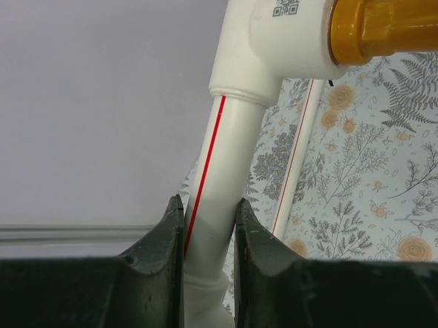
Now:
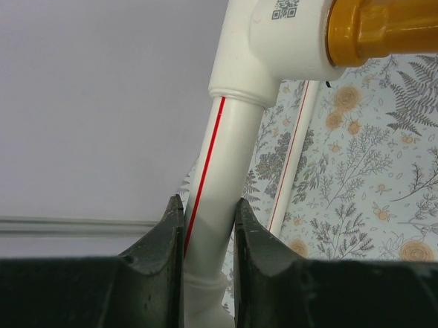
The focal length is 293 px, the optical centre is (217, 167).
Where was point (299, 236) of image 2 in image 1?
[298, 236]
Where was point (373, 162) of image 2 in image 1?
[369, 160]
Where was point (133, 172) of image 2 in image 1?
[132, 177]
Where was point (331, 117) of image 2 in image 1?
[326, 116]
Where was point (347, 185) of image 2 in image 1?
[344, 183]
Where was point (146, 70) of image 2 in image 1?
[141, 75]
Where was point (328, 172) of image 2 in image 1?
[325, 171]
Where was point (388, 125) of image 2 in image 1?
[383, 122]
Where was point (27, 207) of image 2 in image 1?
[28, 214]
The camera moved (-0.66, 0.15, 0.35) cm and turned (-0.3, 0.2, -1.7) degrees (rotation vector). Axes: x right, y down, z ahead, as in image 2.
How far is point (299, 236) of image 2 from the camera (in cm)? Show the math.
In image 1: (298, 236)
Lens distortion: small
With the camera's turn undone = (298, 236) rotated by (0.3, -0.2, 1.7) degrees = (295, 237)
Shift in x = 295 − 299 = -4 px, too small to triangulate
Depth ≈ 51.7 cm
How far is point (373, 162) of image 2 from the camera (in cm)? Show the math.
In image 1: (369, 160)
Lens distortion: small
With the camera's turn undone = (369, 160) rotated by (0.3, -0.2, 1.7) degrees = (368, 163)
Shift in x = 368 − 373 = -5 px, too small to triangulate
Depth ≈ 44.9 cm
